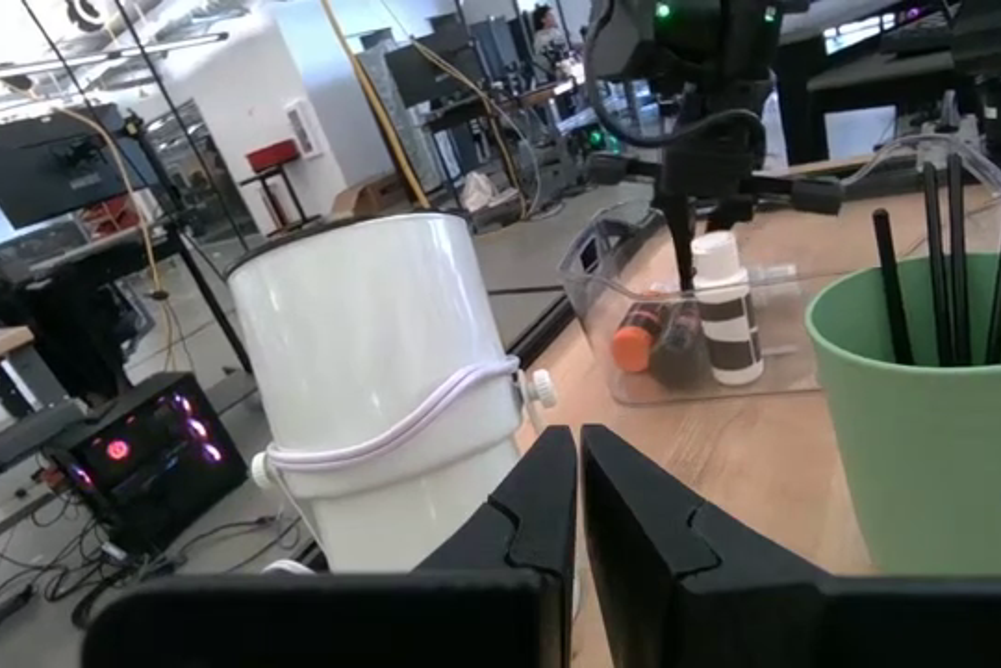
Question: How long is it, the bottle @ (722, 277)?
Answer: 9.9 cm

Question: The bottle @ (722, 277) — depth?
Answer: 36.7 cm

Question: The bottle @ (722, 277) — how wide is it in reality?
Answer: 2.8 cm

